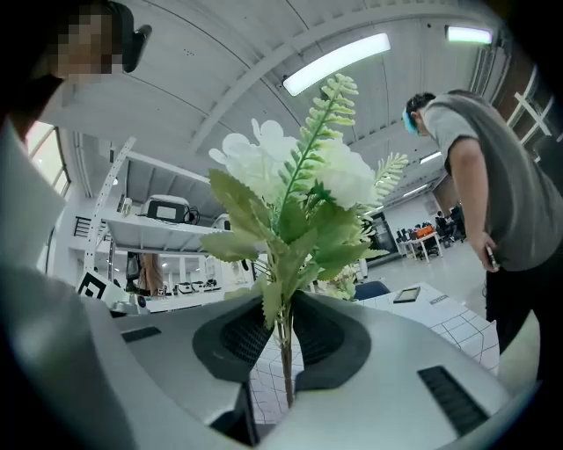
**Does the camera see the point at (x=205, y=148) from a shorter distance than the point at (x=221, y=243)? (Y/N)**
N

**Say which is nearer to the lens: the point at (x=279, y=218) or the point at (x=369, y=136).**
the point at (x=279, y=218)

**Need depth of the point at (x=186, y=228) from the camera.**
about 75.2 centimeters

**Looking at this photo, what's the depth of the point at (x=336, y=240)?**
about 9.7 centimeters

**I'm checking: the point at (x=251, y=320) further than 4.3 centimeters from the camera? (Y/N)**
Y

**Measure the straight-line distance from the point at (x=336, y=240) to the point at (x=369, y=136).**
about 294.1 centimeters

